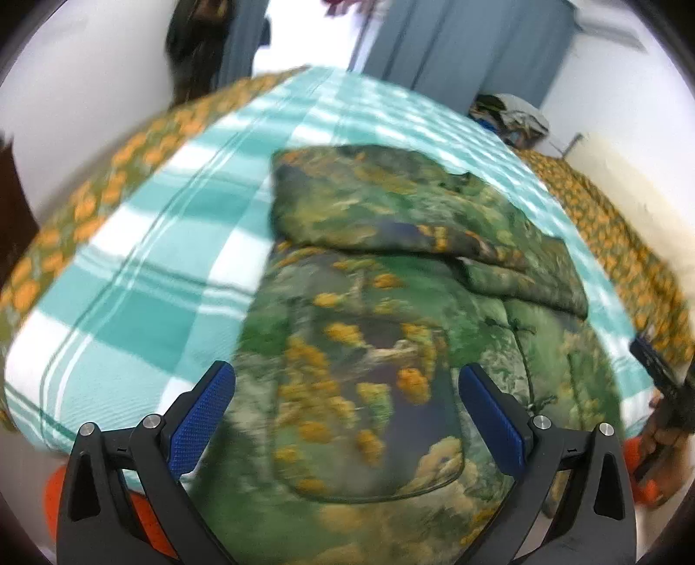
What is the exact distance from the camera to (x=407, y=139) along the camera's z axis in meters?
0.564

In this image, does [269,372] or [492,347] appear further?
[492,347]

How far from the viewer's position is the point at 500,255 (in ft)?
0.986

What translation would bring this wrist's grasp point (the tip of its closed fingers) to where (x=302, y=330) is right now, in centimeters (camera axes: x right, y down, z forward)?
(-2.8, -0.8, 4.5)

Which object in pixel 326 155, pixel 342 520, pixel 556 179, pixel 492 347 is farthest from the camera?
pixel 556 179

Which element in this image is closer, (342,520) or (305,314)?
(342,520)

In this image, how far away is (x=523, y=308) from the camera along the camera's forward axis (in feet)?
0.832

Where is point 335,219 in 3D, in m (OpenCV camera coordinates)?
(-0.009, -0.068, 0.250)

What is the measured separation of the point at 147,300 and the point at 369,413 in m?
0.190

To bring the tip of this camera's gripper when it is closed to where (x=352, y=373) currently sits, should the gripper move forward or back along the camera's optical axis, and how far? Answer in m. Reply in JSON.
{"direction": "forward", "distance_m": 0.035}

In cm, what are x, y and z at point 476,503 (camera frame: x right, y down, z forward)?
(8.7, 14.1, 11.9)

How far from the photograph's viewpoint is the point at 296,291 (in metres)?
0.195

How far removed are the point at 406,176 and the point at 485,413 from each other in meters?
0.357

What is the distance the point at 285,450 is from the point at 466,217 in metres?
0.329

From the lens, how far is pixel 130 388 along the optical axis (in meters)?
0.130

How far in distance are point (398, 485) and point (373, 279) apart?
159mm

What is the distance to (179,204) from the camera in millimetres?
247

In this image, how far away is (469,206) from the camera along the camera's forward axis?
34.0 cm

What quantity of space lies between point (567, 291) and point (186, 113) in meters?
0.747

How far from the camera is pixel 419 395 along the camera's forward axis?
166 millimetres

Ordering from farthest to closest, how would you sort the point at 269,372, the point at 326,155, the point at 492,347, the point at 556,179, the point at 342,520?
the point at 556,179 > the point at 326,155 > the point at 492,347 > the point at 269,372 > the point at 342,520

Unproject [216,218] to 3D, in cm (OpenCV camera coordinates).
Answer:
(-13.3, -7.4, 25.0)

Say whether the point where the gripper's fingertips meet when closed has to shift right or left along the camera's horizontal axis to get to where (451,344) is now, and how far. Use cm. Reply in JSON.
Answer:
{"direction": "right", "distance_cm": 8.6}

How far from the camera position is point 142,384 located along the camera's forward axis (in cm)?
13.7

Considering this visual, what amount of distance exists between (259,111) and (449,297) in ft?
1.711

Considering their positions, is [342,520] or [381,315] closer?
[342,520]

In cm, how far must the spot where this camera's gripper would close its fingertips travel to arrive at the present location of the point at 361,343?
5.3
